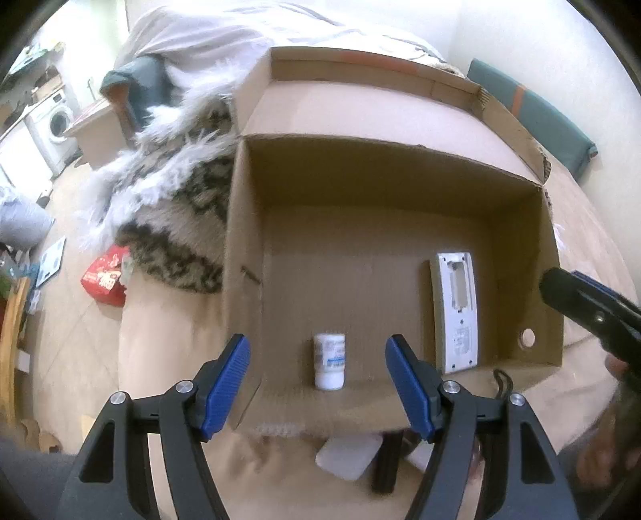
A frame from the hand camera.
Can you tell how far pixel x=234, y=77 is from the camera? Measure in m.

0.167 m.

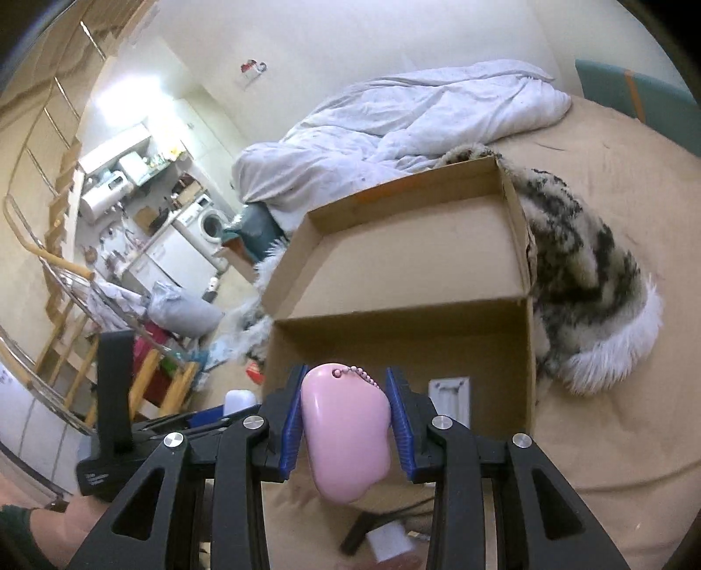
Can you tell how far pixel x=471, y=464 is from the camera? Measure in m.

0.055 m.

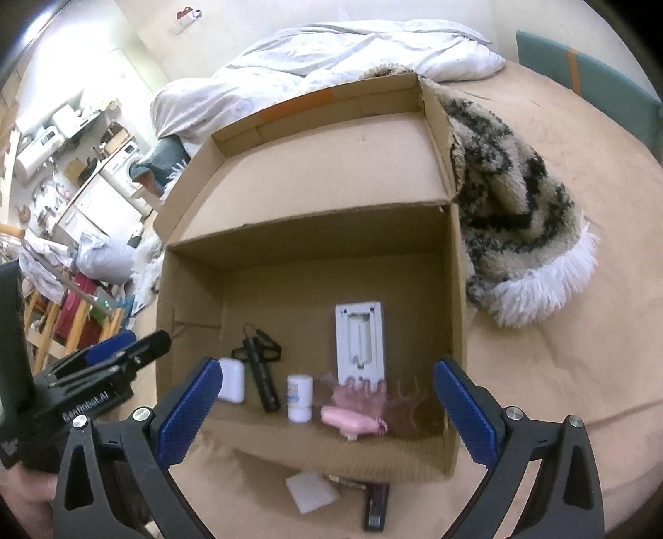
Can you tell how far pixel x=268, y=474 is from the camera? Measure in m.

0.218 m.

